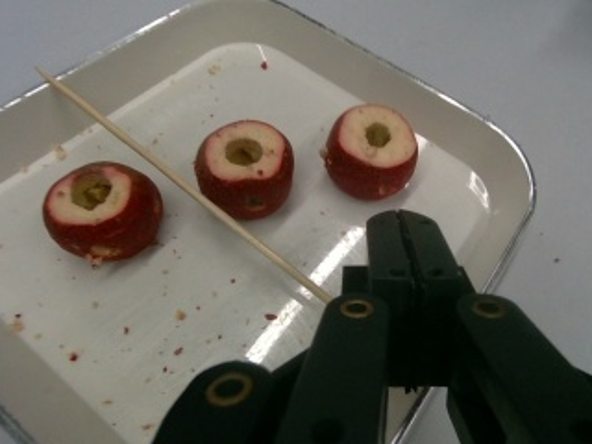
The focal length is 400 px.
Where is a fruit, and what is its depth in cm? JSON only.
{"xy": [245, 161], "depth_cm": 12.6}
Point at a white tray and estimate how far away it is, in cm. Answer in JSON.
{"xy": [89, 341], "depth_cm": 10.8}
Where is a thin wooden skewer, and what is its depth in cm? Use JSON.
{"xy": [86, 106], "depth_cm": 13.1}
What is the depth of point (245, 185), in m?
0.12
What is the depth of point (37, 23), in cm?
16.9
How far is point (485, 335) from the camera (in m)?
0.06
